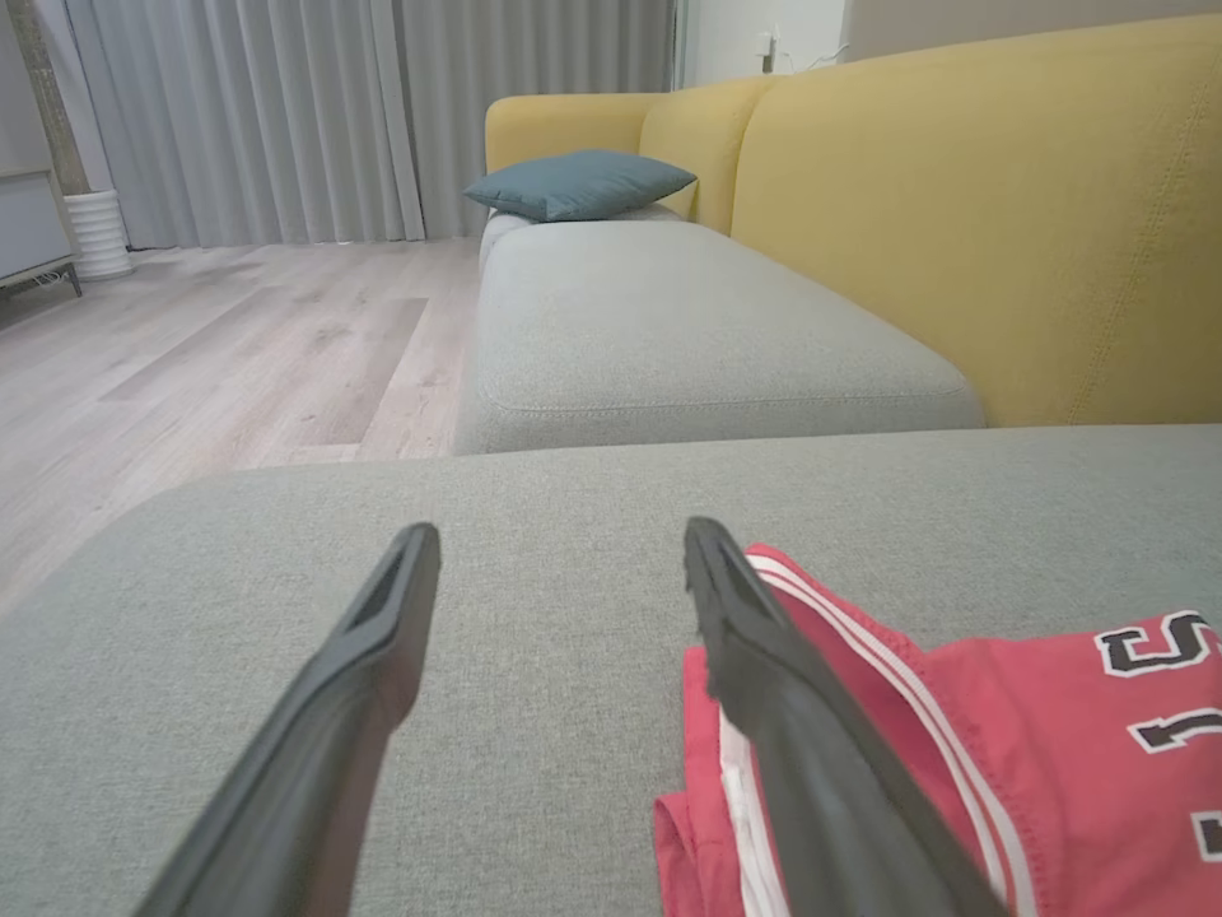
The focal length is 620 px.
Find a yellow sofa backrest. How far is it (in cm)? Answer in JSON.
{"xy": [1076, 195], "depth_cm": 57.3}
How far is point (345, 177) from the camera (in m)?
3.371
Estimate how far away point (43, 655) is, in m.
0.292
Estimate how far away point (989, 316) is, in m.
0.687
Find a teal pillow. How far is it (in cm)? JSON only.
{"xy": [589, 182], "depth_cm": 159.7}
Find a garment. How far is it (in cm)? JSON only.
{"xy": [1133, 797], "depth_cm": 17.1}
